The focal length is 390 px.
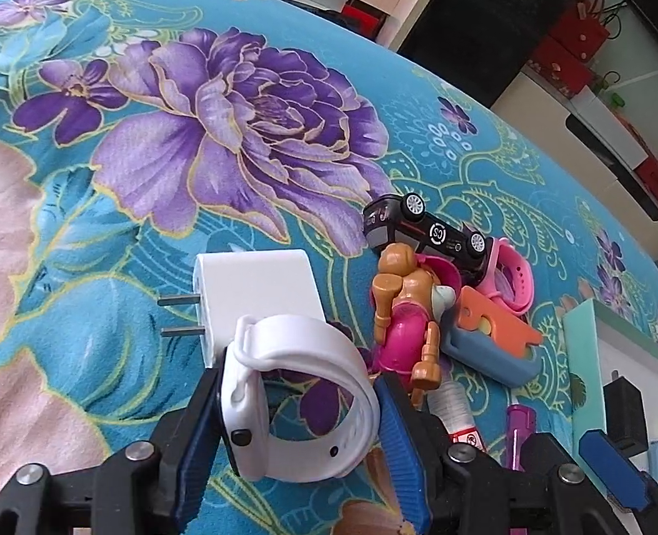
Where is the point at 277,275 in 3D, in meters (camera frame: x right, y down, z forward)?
(-0.019, 0.003, 0.137)

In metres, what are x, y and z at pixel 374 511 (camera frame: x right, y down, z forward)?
(0.020, 0.095, 0.129)

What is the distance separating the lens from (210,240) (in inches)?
6.34

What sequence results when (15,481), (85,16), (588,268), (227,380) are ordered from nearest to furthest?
(15,481) → (227,380) → (85,16) → (588,268)

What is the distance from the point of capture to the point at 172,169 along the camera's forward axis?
17.0 cm

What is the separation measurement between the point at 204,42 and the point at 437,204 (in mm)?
205

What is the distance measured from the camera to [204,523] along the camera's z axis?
103 millimetres

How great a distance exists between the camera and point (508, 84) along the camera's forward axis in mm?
1083

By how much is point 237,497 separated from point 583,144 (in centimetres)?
156.3

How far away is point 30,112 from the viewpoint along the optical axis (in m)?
0.146

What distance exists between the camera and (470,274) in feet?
0.658

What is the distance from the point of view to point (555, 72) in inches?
45.29

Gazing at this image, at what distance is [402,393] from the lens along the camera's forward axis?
0.102 metres

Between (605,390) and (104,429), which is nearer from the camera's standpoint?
(104,429)

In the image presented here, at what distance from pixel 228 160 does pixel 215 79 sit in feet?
0.252

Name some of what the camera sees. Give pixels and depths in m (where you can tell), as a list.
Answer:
- pink watch band (515, 281)
- boxy white charger (259, 294): 0.131 m
- white smartwatch (302, 400): 0.142 m
- black toy car (427, 231): 0.186 m

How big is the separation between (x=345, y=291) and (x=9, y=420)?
0.497 feet

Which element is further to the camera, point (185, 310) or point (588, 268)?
point (588, 268)
